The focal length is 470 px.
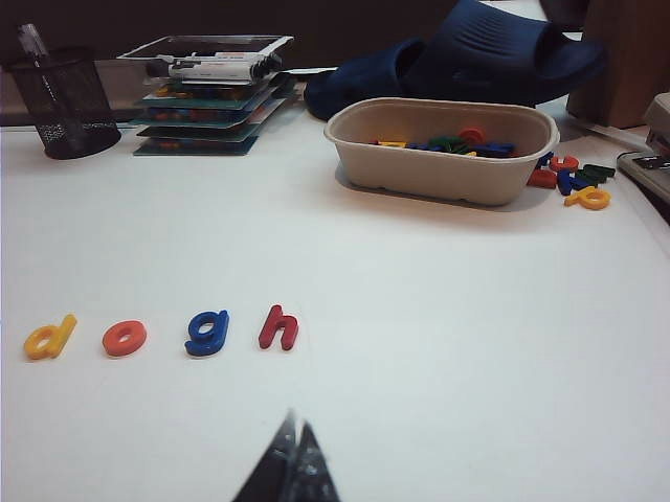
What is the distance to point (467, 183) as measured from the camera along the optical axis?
0.375 m

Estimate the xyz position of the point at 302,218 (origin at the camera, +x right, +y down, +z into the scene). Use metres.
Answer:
(-0.032, -0.026, 0.396)

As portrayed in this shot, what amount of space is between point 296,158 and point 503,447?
1.144 ft

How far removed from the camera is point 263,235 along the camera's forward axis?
0.378m

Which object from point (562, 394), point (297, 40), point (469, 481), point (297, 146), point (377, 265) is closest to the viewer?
point (469, 481)

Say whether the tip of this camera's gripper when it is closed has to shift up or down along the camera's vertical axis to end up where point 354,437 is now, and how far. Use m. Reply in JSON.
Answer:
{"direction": "down", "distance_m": 0.053}

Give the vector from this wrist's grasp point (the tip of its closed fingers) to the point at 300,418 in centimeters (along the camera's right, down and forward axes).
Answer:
(-1.1, 4.8, 14.3)

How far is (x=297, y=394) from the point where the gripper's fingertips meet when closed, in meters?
0.161

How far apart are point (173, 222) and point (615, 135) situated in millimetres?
419

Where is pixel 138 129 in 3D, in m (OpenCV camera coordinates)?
(-0.248, -0.147, 0.585)

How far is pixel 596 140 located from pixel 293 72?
40.8 centimetres

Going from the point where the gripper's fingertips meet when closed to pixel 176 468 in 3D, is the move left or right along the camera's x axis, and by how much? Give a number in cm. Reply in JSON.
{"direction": "left", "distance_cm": 6.8}

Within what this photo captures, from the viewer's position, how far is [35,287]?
34.5 centimetres

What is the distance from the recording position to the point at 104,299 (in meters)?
0.327

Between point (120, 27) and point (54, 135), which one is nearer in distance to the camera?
point (54, 135)

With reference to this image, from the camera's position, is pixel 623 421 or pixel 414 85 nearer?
pixel 623 421

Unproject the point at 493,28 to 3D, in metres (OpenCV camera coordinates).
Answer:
(0.144, -0.208, 0.451)

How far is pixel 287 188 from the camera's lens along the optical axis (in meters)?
0.439

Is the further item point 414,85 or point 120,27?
point 120,27

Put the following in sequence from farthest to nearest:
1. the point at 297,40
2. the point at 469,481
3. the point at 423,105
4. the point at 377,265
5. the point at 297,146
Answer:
the point at 297,40
the point at 297,146
the point at 423,105
the point at 377,265
the point at 469,481

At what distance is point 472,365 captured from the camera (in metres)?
0.259

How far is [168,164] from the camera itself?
19.62 inches

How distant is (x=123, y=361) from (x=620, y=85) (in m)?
0.487

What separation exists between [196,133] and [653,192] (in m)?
0.438

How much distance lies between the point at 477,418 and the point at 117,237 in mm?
309

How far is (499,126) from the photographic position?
17.12 inches

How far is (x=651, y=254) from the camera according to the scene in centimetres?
32.5
